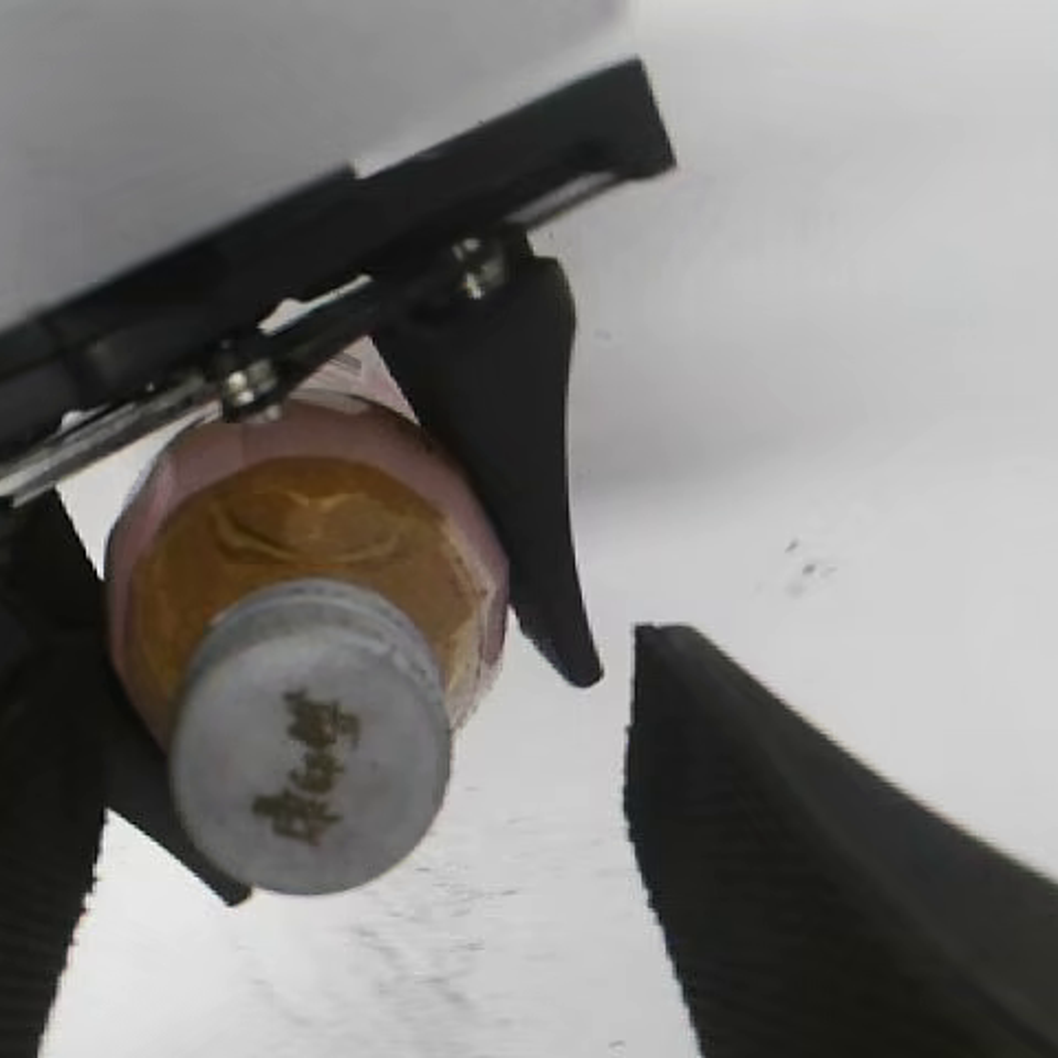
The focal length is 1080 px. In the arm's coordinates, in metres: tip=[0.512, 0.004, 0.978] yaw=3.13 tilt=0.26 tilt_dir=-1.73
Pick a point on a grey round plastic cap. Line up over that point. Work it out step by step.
Grey round plastic cap: pixel (307, 763)
Where the gripper would land: (374, 715)
Offset right in the image ≈ -0.007 m
Offset up in the image ≈ 0.003 m
Image right, in the arm's axes = (cos(yaw), sin(yaw)) = (cos(3.13), sin(3.13)) = (-1.000, 0.012)
Image up, in the arm's axes = (-sin(yaw), cos(yaw)) = (-0.012, -1.000)
Move = offset right × image right + offset up × image up = -0.007 × (-1.000, 0.012) + 0.003 × (-0.012, -1.000) = (0.007, -0.003) m
Target = tip + move = (0.512, 0.004) + (0.007, -0.003) = (0.519, 0.001) m
Length of the move = √(0.007² + (-0.003)²) = 0.008 m
Lined up before moving (within 0.02 m)? 0.008 < 0.02, so yes
